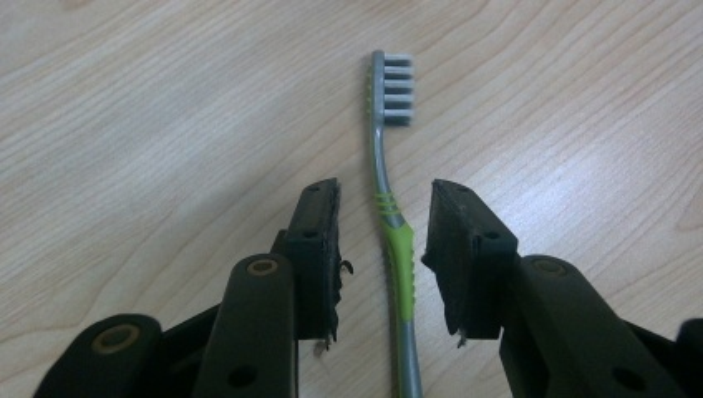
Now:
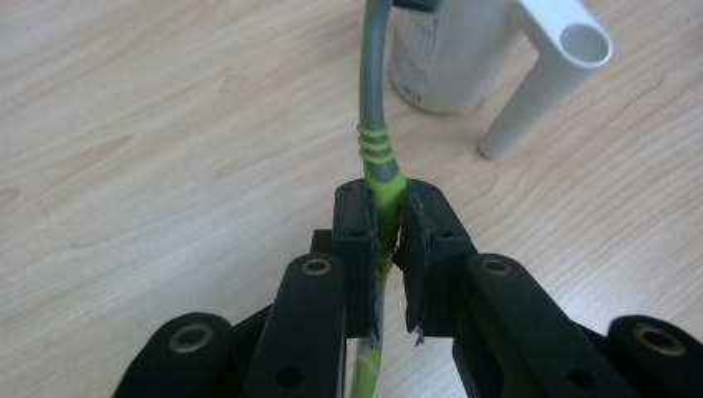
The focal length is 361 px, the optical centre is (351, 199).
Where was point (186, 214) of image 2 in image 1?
[30, 71]
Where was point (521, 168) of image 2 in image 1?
out of view
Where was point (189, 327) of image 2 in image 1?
on the gripper
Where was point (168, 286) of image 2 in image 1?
[27, 176]
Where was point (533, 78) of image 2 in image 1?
out of view
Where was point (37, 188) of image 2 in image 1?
out of view
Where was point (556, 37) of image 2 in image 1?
out of view
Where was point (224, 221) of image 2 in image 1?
[91, 78]
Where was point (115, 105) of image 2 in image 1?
out of view
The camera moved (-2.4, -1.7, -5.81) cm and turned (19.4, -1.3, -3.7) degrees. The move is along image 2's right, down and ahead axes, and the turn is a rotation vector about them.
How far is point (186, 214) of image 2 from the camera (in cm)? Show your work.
Same point in image 1: (30, 71)
Lens distortion: small
Without the rotation = (30, 71) rotated by (-19.4, 1.3, 3.7) degrees = (69, 181)
Parallax in x = 69 - 186 = -117 px
Pixels from centre = 69 - 351 = -282 px
Depth = (focal length × move right - pixels from centre × move ahead) / parallax = (361 × (-2.4) - (-282) × (-5.81)) / (-117) = (-866.4 - 1638.42) / (-117) = -2504.82 / (-117) = 21.4 cm
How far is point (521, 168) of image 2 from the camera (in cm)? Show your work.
Same point in image 1: out of view, so can't triangulate
Depth by eye ≈ 23.0 cm
